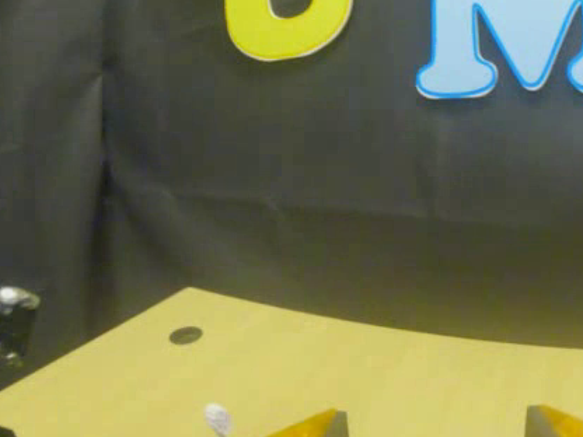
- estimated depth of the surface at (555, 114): 43 cm.
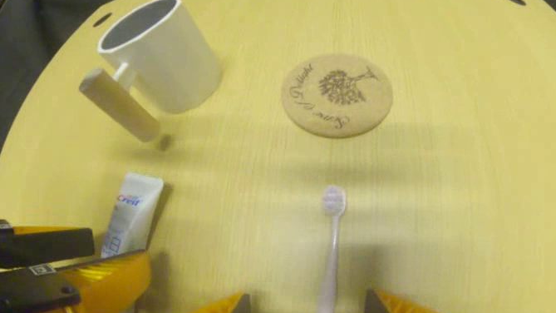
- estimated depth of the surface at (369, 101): 20 cm.
